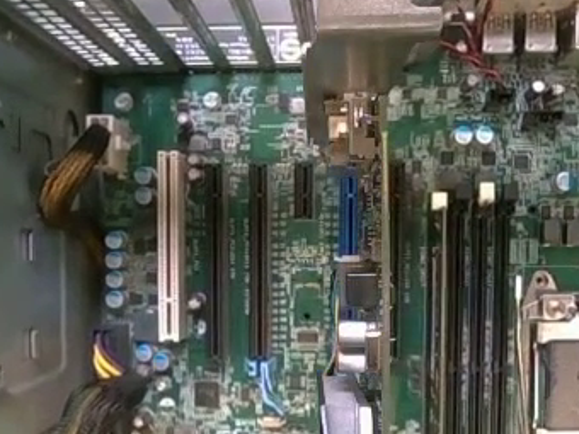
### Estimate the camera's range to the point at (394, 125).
12.2 inches

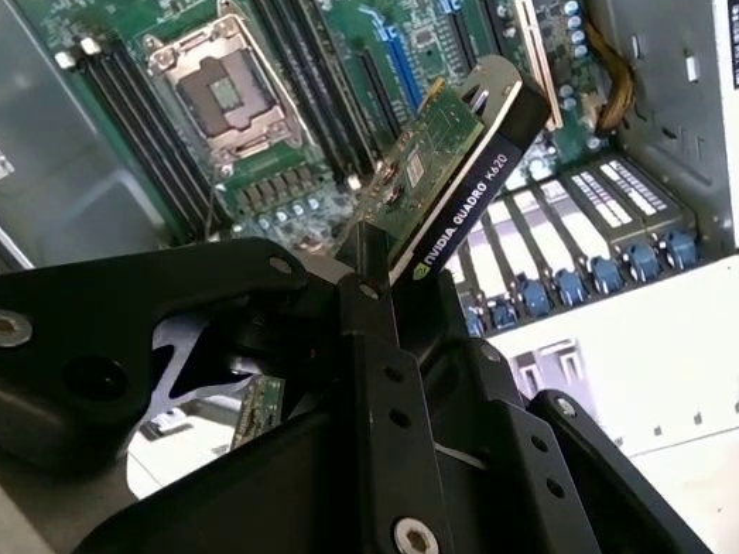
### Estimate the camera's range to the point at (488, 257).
13.8 inches

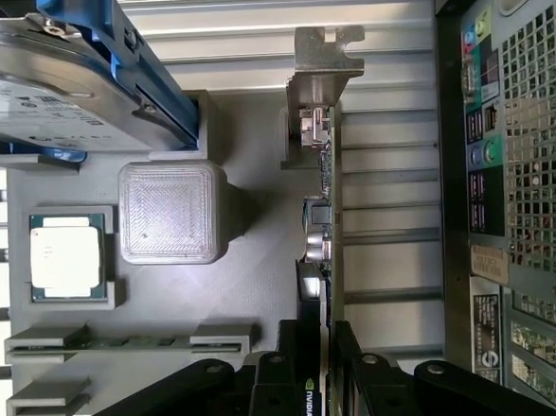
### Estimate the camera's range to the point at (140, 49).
5.0 inches

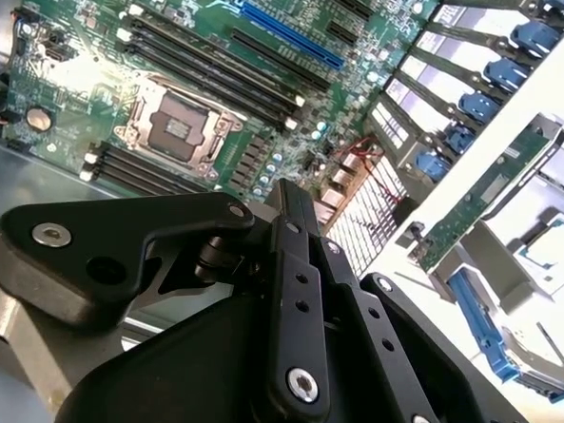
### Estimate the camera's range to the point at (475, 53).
8.7 inches

